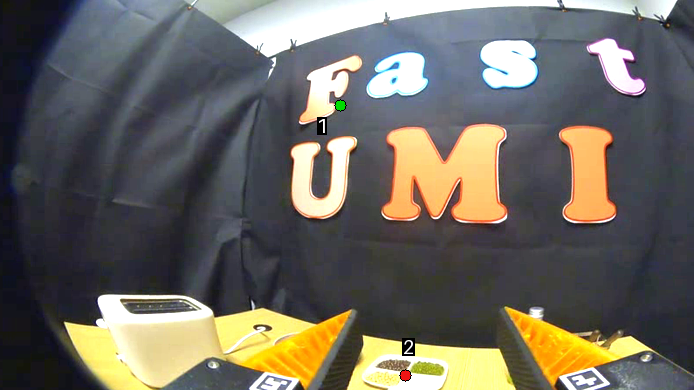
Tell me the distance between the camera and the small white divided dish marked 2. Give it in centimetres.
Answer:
44.1 cm
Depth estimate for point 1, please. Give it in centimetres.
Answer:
108.2 cm
